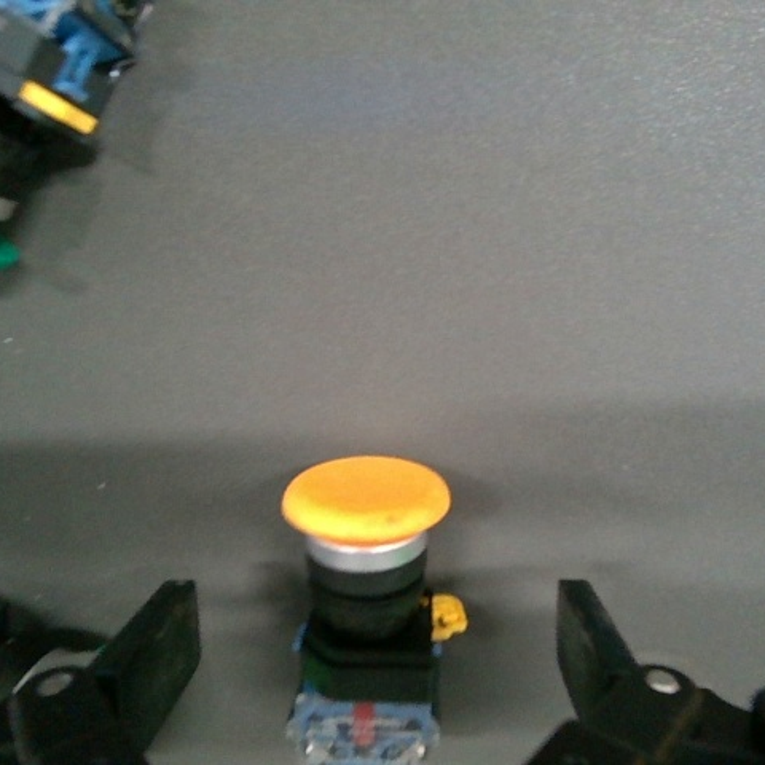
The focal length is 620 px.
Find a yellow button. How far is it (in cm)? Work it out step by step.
Pixel: (354, 501)
Opposite edges: (282, 501), (450, 501)
Size in pixels = 450 - 282 = 168 px
Actual size ≈ 3.9 cm
Depth = focal length × actual size / size in pixels = 620 × 3.9 / 168 = 14.4 cm
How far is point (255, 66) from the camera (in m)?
0.148
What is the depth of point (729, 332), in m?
0.157
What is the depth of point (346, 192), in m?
0.152
